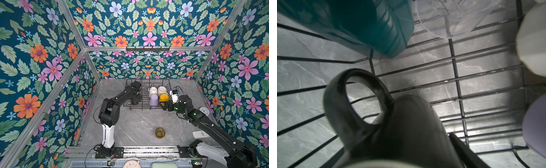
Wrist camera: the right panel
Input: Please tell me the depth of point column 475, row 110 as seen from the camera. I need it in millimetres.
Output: 144 mm
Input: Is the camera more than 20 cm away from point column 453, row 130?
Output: no
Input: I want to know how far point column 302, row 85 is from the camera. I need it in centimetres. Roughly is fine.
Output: 17 cm
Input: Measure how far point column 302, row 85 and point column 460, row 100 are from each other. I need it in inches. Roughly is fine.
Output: 11 in
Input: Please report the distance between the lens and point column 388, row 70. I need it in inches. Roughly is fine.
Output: 6 in
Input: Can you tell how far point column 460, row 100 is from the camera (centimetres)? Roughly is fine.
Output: 14 cm
